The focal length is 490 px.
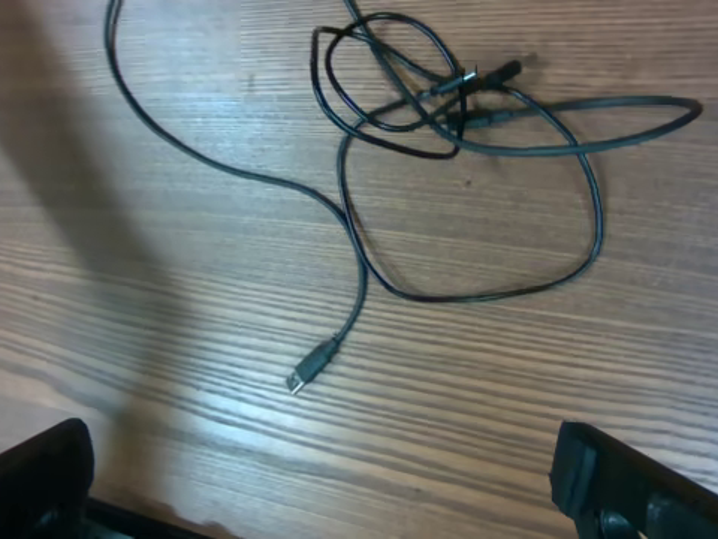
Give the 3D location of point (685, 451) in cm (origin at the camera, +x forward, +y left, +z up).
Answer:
(28.2, -18.4, -10.3)

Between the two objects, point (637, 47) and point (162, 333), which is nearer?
point (637, 47)

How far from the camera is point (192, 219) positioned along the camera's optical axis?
0.341 meters

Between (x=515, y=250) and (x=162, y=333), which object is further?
(x=162, y=333)

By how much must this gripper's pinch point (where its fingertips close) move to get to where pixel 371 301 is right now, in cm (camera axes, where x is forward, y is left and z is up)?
(22.1, -1.3, 1.4)

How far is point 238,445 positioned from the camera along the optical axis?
369 mm

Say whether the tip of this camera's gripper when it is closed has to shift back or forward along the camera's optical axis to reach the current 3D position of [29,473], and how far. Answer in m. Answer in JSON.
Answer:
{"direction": "back", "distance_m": 0.023}

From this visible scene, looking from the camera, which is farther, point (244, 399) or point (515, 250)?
point (244, 399)

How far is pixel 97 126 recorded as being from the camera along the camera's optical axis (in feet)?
1.140

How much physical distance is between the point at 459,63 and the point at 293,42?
0.335 feet

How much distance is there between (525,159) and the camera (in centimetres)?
27.4

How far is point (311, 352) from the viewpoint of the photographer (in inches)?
13.03

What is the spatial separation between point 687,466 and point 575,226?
0.151 m

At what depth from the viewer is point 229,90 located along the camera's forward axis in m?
0.314

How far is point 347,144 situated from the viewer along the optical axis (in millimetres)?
300

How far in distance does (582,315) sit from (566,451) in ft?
0.673

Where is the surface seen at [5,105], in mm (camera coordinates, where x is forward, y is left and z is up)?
(369, 283, 131)

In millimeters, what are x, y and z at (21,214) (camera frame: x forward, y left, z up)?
(385, 281, 45)

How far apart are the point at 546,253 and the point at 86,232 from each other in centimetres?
33.4

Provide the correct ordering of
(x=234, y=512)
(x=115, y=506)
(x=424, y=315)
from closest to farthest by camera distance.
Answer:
(x=424, y=315) < (x=234, y=512) < (x=115, y=506)

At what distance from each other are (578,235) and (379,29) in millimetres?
163

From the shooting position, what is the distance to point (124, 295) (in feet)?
1.218

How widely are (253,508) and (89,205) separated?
0.270 metres

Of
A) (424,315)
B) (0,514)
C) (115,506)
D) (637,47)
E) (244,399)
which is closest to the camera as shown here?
(0,514)

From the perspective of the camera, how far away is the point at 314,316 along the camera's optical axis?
329mm

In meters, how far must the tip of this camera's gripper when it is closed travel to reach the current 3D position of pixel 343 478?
0.279

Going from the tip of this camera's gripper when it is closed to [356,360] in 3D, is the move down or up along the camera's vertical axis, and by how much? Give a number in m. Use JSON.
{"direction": "down", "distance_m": 0.026}
